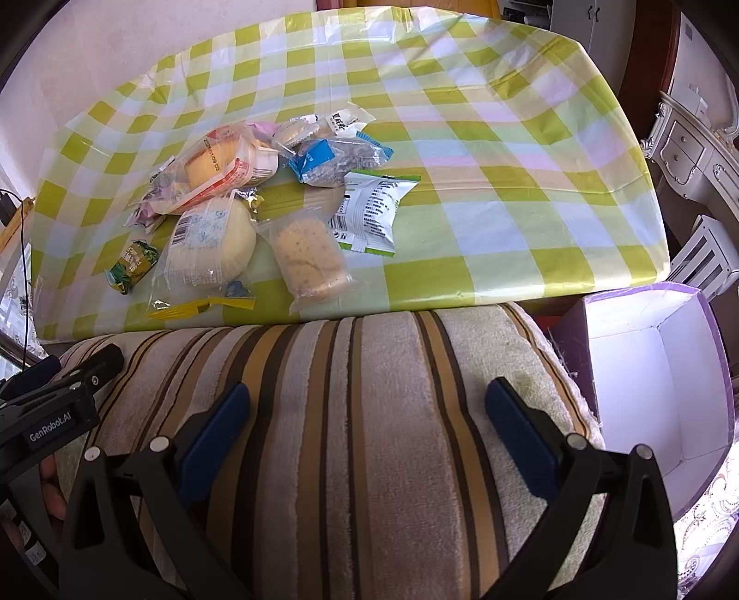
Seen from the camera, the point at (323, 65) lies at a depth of 395 mm.
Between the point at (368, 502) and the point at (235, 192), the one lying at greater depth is the point at (235, 192).
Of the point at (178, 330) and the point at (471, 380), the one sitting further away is the point at (178, 330).
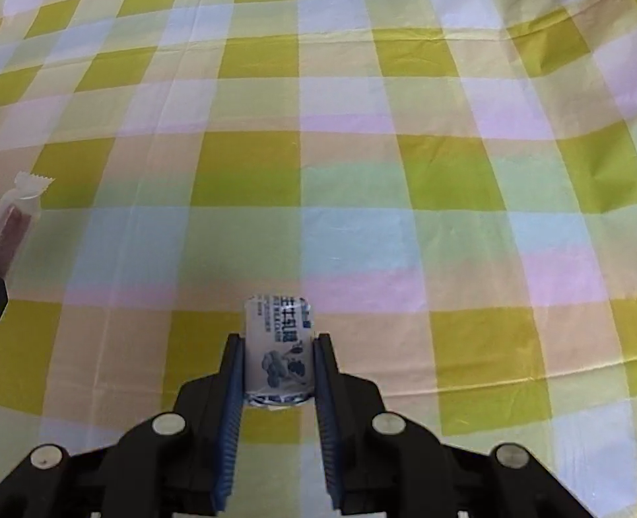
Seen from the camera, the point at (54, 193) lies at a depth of 197 mm.
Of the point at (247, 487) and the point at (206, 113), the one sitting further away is the point at (206, 113).
